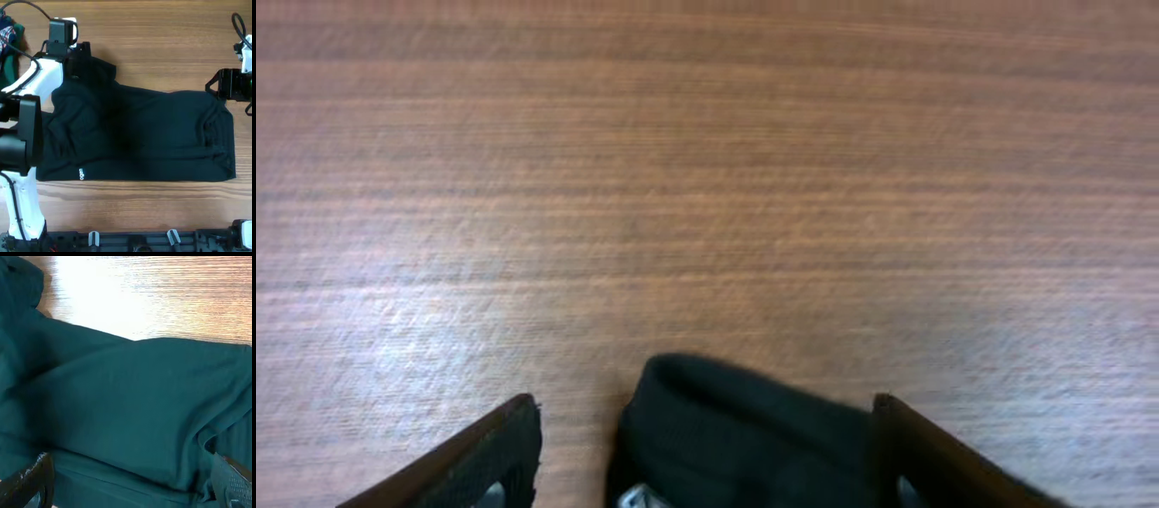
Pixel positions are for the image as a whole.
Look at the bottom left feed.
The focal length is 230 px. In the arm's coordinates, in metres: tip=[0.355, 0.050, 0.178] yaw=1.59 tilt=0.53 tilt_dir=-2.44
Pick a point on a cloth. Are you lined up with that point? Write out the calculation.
Cloth: at (126, 396)
Where the gripper would land: (193, 407)
Offset right in the picture ≈ -0.088 m
Offset up in the picture ≈ 0.009 m
Picture right, in the arm's axes = (cos(yaw), sin(yaw)) = (cos(1.59), sin(1.59)) = (-0.019, 1.000)
Picture up, in the arm's axes = (-sin(yaw), cos(yaw)) = (-1.000, -0.019)
Move = offset right × picture right + offset up × picture up = -0.088 × (-0.019, 1.000) + 0.009 × (-1.000, -0.019) = (-0.007, -0.088) m
Target = tip + move = (0.355, 0.050) + (-0.007, -0.088) = (0.348, -0.038) m
Distance to move = √((-0.007)² + (-0.088)²) = 0.088 m
Lined up (within 0.02 m)? 0.088 ≥ 0.02, so no
